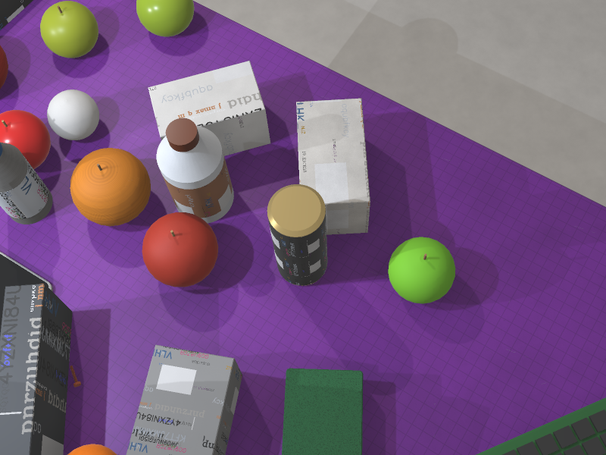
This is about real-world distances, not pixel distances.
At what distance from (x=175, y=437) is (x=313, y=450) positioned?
4.94 inches

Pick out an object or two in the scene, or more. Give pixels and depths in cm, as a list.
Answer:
- bottle (195, 171): 75.3 cm
- box (335, 161): 78.4 cm

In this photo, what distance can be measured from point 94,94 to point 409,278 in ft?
1.451

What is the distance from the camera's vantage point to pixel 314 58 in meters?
1.777

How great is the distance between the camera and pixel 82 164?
0.800 m

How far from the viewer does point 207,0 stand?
186.1 centimetres

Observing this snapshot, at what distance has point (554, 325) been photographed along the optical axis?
78.1 cm

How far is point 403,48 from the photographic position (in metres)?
1.779

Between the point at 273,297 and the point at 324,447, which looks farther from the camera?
the point at 273,297

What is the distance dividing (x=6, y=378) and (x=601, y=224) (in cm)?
61.3

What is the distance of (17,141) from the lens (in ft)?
2.721

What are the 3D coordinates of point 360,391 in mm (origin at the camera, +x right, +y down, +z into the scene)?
(54, 154, 726)

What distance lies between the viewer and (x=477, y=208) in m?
0.838

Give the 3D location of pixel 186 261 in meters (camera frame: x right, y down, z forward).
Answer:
(-0.114, 0.033, 0.760)

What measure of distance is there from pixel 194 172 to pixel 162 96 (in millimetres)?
124

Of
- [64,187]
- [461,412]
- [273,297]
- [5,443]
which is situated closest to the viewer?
[5,443]

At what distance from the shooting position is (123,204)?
0.795m
